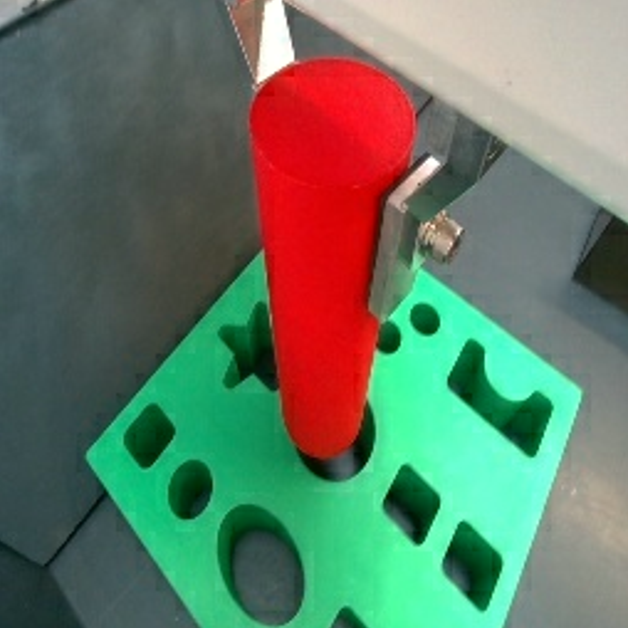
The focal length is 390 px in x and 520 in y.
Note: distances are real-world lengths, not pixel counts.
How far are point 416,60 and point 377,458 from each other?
0.191m

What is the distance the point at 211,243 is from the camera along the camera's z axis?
0.313 m

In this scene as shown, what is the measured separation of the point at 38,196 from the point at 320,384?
210mm

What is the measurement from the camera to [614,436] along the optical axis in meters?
0.297

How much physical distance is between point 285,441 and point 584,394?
0.805 feet

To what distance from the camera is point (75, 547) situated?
0.258 meters

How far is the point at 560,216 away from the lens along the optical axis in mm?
396

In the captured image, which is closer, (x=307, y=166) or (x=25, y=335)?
(x=307, y=166)

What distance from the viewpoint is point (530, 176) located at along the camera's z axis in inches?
16.58

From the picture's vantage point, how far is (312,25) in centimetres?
36.6

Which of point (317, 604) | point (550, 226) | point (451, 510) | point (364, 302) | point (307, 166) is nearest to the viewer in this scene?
point (307, 166)

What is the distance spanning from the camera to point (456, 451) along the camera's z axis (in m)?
0.239

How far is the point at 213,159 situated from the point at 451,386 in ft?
0.760

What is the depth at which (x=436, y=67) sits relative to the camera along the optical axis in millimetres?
76

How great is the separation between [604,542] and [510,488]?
0.316 feet

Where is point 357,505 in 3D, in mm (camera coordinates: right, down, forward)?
(25, 84, 225)

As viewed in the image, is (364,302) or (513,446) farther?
(513,446)

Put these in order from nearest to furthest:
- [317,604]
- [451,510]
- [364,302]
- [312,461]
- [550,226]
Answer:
[364,302], [317,604], [451,510], [312,461], [550,226]

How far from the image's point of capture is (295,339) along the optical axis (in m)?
0.157

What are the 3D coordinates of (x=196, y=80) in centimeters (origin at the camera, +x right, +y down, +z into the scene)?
(-9.2, -13.8, 30.2)

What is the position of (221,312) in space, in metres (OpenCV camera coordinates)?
(-0.068, -0.001, 0.281)

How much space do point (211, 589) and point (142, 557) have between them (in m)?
0.080

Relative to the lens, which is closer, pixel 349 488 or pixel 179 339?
pixel 349 488
